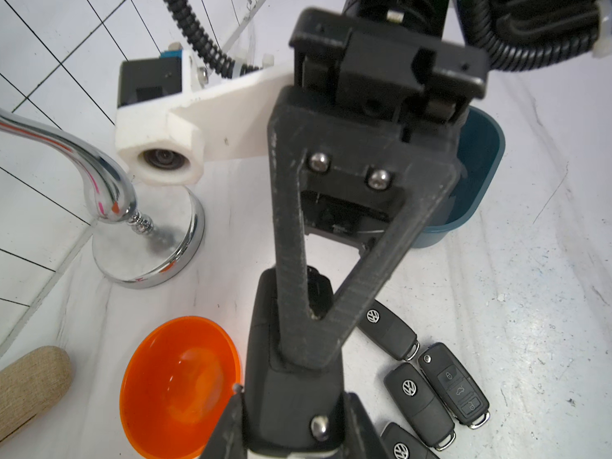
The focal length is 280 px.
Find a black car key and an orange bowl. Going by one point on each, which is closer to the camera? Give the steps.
Black car key: at (451, 382), depth ≈ 24.8 cm
Orange bowl: at (182, 373), depth ≈ 28.4 cm
Depths: 24.8 < 28.4
Answer: black car key
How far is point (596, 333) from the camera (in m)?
0.26
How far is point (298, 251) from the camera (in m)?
0.09
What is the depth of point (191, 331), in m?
0.28
